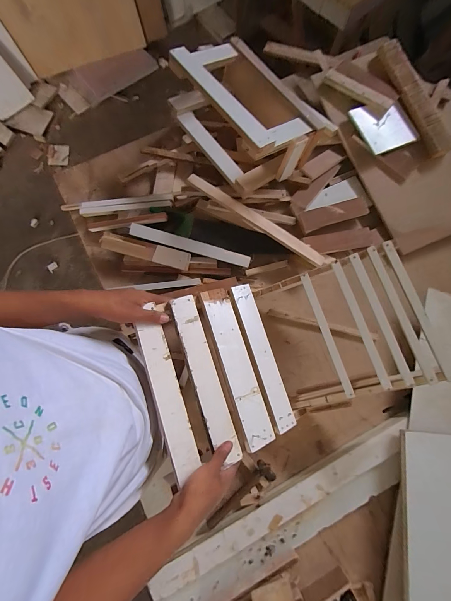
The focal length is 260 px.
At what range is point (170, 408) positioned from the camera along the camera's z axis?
472 mm

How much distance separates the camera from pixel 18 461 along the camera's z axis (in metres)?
0.235

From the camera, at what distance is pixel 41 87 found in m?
1.739

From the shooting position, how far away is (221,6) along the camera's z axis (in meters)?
1.769

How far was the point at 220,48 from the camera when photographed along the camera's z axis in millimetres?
701

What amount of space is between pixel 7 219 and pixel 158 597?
1.925 meters

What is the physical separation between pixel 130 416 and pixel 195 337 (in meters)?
0.182

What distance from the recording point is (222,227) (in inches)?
28.62

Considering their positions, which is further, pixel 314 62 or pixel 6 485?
pixel 314 62

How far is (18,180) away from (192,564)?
83.47 inches

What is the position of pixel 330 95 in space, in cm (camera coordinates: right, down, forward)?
(31.9, -62.0, 80.0)

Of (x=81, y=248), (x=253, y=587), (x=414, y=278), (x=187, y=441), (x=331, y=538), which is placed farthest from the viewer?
(x=81, y=248)

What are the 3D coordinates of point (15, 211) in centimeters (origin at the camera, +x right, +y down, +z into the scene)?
(-127.4, -54.1, 160.7)

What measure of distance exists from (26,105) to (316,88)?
194.3 centimetres

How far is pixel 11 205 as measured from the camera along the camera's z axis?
1630 millimetres

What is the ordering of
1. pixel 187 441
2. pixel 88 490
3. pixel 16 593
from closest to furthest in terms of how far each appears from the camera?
pixel 16 593 < pixel 88 490 < pixel 187 441

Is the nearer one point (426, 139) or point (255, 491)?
point (255, 491)

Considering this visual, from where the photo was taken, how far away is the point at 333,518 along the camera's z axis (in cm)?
60.3

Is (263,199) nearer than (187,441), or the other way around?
(187,441)

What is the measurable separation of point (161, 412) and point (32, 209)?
172.3 centimetres

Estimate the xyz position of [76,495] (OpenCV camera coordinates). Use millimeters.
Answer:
(-160, 210, 284)

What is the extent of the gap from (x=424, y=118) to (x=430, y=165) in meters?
0.131

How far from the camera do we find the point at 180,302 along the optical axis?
21.24 inches
